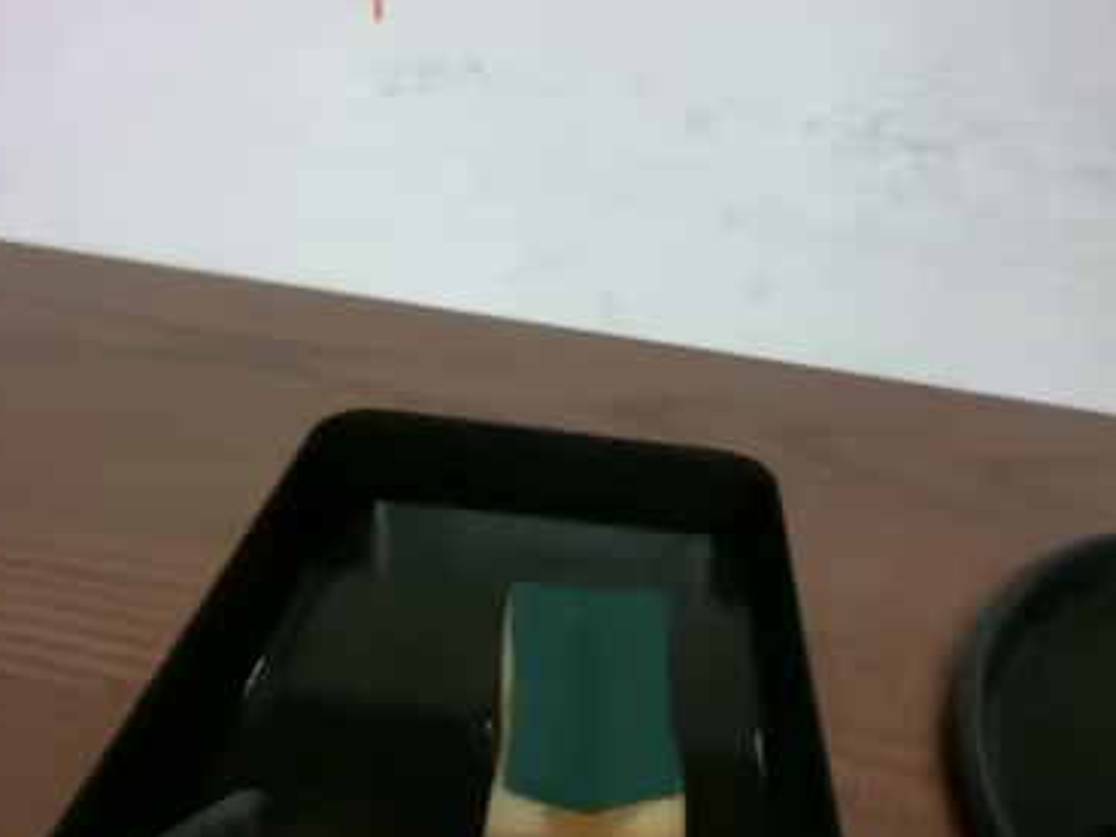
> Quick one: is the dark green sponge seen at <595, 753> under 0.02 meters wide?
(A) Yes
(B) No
B
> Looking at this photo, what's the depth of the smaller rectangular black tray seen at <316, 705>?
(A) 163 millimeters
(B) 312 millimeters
B
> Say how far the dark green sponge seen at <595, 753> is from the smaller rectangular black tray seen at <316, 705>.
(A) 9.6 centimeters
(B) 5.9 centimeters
A
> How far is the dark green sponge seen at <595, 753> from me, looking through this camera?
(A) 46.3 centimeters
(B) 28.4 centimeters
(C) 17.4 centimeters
B
